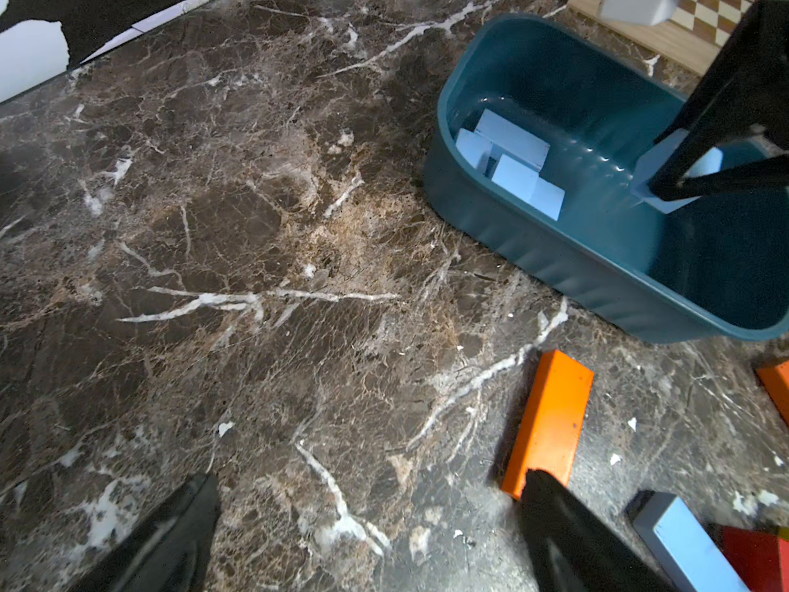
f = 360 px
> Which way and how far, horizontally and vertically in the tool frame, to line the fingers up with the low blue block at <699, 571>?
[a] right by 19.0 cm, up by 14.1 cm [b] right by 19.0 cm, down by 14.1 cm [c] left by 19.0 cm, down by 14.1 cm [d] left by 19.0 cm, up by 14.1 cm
b
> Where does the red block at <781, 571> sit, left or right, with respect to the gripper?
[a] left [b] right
b
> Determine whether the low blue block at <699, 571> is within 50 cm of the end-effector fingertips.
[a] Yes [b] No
a
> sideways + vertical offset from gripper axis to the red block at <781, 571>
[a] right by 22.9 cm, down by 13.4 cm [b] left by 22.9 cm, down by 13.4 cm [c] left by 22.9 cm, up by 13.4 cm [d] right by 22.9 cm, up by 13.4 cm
a
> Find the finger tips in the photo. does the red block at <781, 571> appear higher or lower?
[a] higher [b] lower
b
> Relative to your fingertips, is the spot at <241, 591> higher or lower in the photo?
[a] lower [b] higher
a
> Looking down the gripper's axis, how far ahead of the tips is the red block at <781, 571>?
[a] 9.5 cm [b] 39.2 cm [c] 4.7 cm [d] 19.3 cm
c
